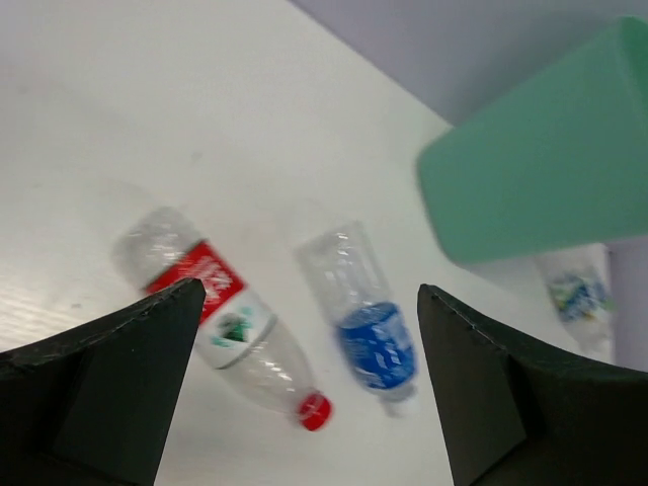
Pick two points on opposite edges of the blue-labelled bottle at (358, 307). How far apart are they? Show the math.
Actual size ≈ 22.1 cm
Endpoints: (325, 233), (406, 413)
Size in pixels = √((406 − 325)² + (413 − 233)²) = 197 px
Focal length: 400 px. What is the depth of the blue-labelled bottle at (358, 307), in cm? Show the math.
Distance = focal length × actual size / size in pixels = 400 × 22.1 / 197 = 44.9 cm
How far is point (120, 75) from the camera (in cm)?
35.9
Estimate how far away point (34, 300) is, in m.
0.287
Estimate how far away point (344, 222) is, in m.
0.459
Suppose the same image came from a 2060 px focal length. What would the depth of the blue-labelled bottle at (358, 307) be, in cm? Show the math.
Distance = focal length × actual size / size in pixels = 2060 × 22.1 / 197 = 231.1 cm
